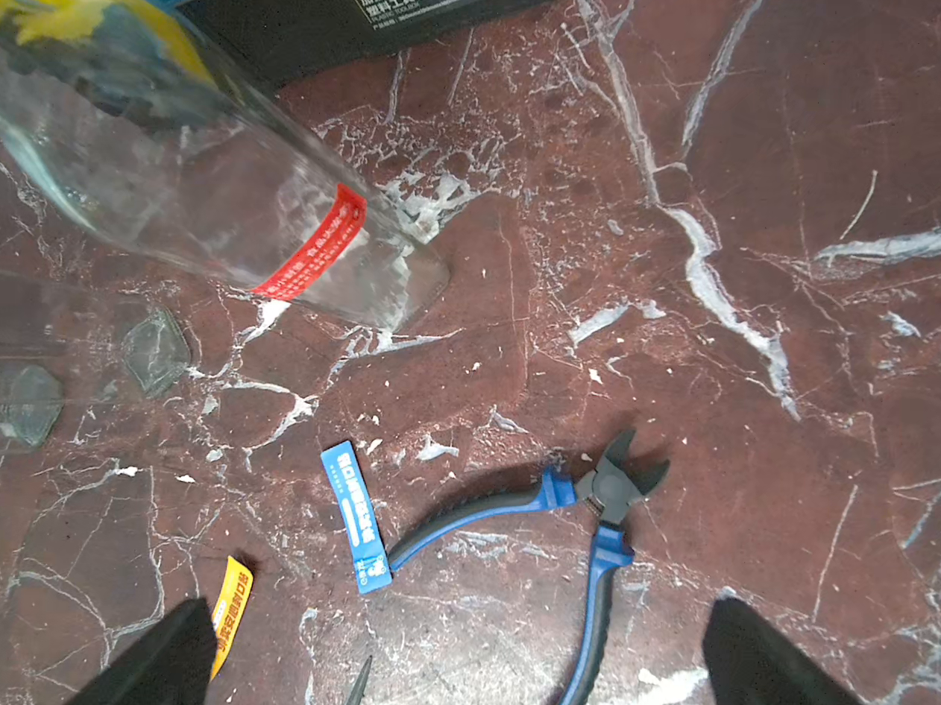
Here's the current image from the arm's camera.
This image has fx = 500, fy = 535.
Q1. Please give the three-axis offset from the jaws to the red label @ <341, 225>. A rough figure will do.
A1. 43mm to the left; 40mm up; 121mm forward

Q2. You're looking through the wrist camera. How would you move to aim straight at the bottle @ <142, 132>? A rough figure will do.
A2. 79mm to the left; 75mm up

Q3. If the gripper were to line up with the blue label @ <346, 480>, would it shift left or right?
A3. left

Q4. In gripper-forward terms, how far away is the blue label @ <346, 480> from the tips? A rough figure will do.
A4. 175mm

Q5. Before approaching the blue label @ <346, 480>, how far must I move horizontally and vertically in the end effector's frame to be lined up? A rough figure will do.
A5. 68mm to the left; 120mm down

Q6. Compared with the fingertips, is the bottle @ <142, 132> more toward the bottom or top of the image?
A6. top

